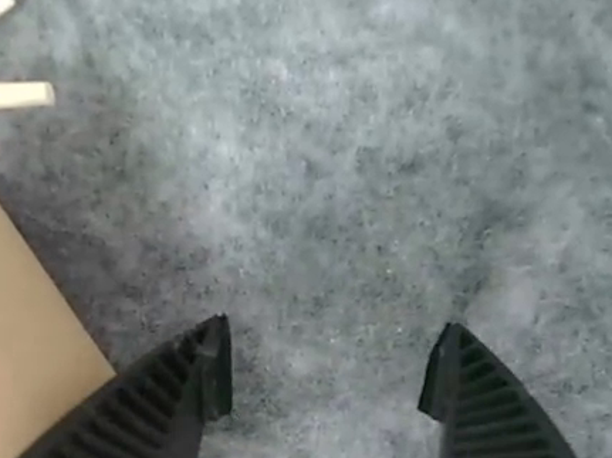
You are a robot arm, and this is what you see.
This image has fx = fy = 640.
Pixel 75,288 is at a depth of 6 inches.
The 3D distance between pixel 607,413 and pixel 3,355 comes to 5 inches.
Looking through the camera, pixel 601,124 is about 6 inches away.
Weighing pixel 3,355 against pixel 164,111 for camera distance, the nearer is pixel 3,355.
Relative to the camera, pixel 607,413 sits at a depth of 6 inches.
